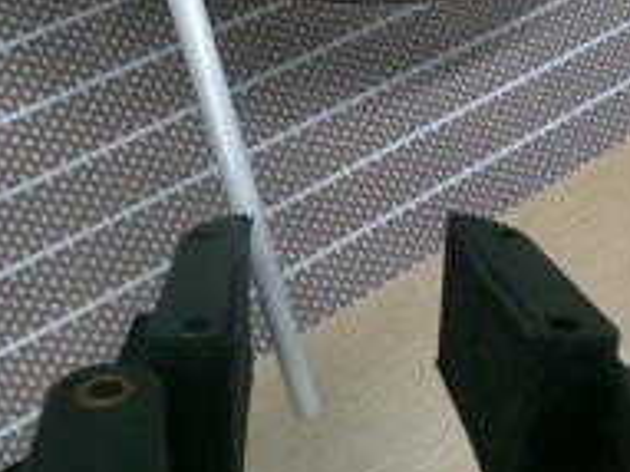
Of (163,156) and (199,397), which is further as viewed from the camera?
(163,156)

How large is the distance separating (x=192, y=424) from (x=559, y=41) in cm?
14.0

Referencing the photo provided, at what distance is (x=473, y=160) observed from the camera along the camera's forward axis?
0.163 metres

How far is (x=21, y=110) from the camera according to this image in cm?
13.2

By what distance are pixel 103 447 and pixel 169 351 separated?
1.2cm

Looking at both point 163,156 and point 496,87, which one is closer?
point 163,156

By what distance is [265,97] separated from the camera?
14.8 cm

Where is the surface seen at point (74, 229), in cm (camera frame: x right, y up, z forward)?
(-4.5, 0.1, 13.3)

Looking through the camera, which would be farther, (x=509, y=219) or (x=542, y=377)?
(x=509, y=219)

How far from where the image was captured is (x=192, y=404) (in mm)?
72

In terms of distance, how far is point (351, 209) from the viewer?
0.499 feet

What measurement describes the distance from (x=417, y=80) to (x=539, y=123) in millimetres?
33

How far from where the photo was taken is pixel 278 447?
0.142 metres

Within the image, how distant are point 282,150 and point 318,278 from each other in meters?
0.028

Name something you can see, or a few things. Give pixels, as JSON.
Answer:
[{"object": "white chopstick", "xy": [212, 103]}]

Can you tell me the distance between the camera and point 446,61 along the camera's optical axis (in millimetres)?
163

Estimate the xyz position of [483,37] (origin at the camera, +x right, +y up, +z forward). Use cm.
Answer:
(3.9, 4.6, 16.7)

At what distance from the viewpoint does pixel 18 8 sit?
13.3 cm
